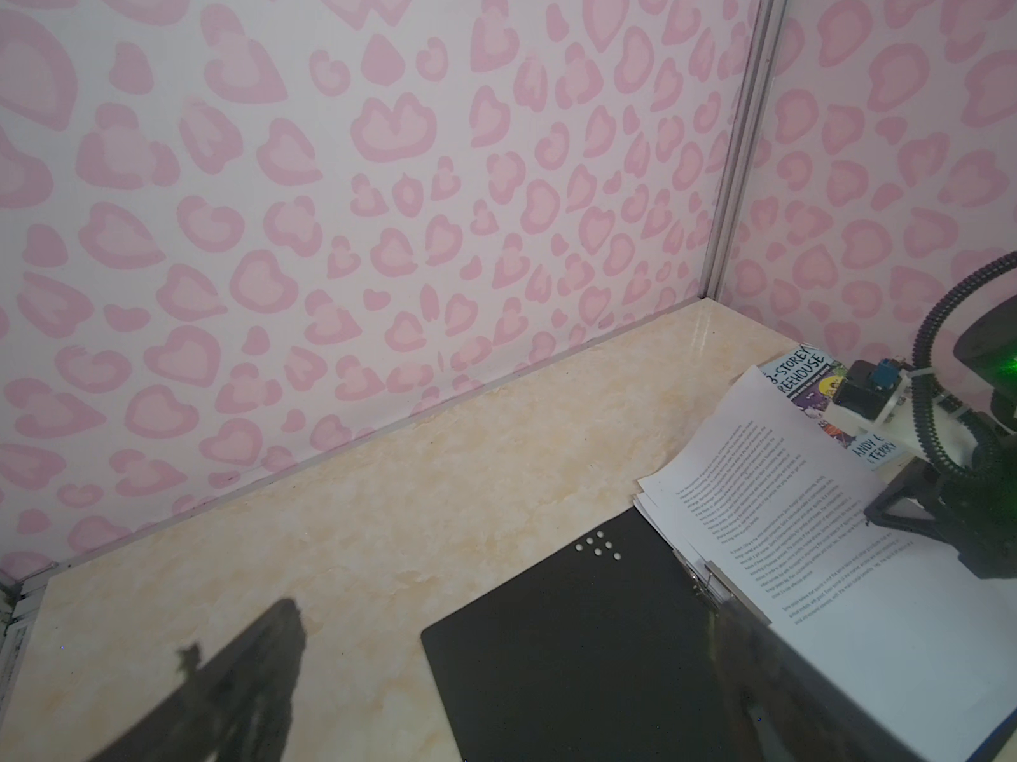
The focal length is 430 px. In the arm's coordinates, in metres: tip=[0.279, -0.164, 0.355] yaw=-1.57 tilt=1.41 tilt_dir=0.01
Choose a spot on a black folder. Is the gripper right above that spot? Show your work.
Black folder: at (568, 646)
Going straight down, the gripper lands: below the image
Offset right in the image ≈ 0.041 m
Offset up in the image ≈ 0.142 m
Image right, in the arm's axes = (cos(yaw), sin(yaw)) = (cos(-1.57), sin(-1.57)) = (0.001, -1.000)
Image up, in the arm's axes = (-sin(yaw), cos(yaw)) = (1.000, 0.001)
Move = offset right * image right + offset up * image up = 0.041 * (0.001, -1.000) + 0.142 * (1.000, 0.001) = (0.142, -0.041) m
Goal = tip + move = (0.279, -0.164) + (0.142, -0.041) = (0.421, -0.205) m
Length of the move = sqrt(0.142^2 + (-0.041)^2) = 0.148 m
Lined up (within 0.02 m)? 0.148 >= 0.02, so no
